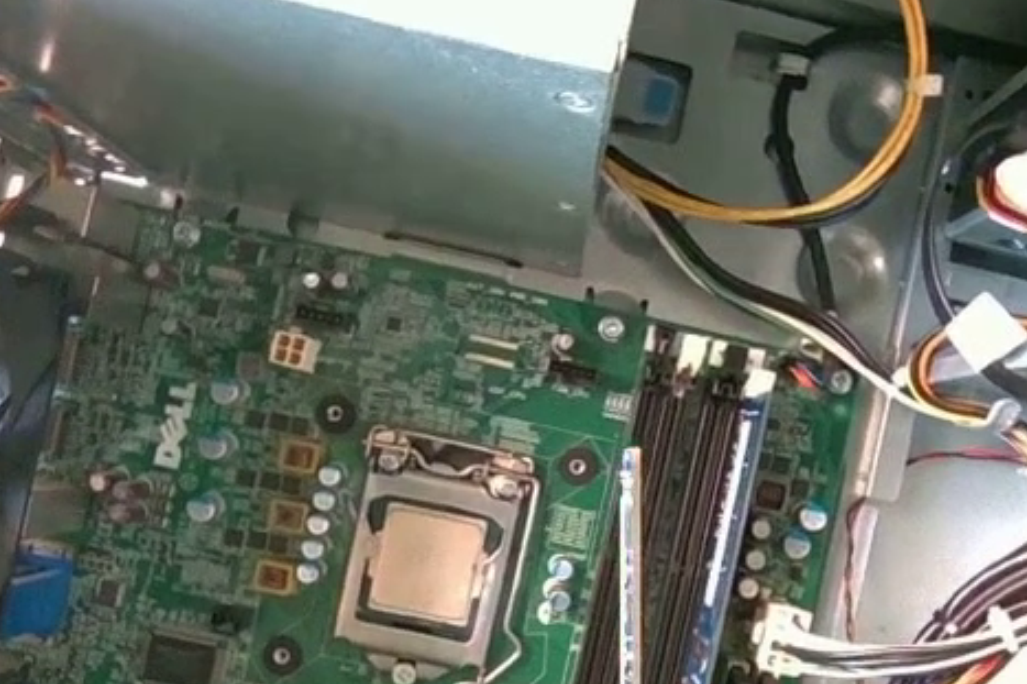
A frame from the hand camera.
distance camera to the processor socket at <447, 506> - 261 mm.
width (the processor socket at <447, 506>) - 49 mm.
